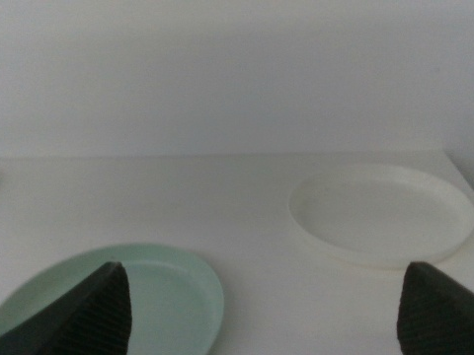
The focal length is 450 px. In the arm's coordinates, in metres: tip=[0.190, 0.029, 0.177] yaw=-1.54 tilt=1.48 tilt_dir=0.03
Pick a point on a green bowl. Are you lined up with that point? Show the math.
Green bowl: at (168, 302)
Spot straight below the gripper: below the picture
Error right in the picture ≈ -0.076 m
Error up in the picture ≈ 0.206 m
Picture right, in the arm's axes = (cos(yaw), sin(yaw)) = (cos(-1.54), sin(-1.54)) = (0.031, -1.000)
Picture up, in the arm's axes = (-sin(yaw), cos(yaw)) = (1.000, 0.031)
Move = error right × picture right + error up × picture up = -0.076 × (0.031, -1.000) + 0.206 × (1.000, 0.031) = (0.204, 0.082) m
New position = tip + move = (0.190, 0.029) + (0.204, 0.082) = (0.394, 0.111) m
Distance to move = √(0.204² + 0.082²) = 0.220 m
Lined up (within 0.02 m)? 0.220 ≥ 0.02, so no
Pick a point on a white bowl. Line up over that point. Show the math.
White bowl: at (381, 213)
Spot straight below the gripper: below the picture
Error right in the picture ≈ 0.142 m
Error up in the picture ≈ 0.337 m
Picture right, in the arm's axes = (cos(yaw), sin(yaw)) = (cos(-1.54), sin(-1.54)) = (0.031, -1.000)
Picture up, in the arm's axes = (-sin(yaw), cos(yaw)) = (1.000, 0.031)
Move = error right × picture right + error up × picture up = 0.142 × (0.031, -1.000) + 0.337 × (1.000, 0.031) = (0.341, -0.132) m
New position = tip + move = (0.190, 0.029) + (0.341, -0.132) = (0.531, -0.103) m
Distance to move = √(0.341² + (-0.132)²) = 0.366 m
Lined up to begin with (within 0.02 m)? 0.366 ≥ 0.02, so no
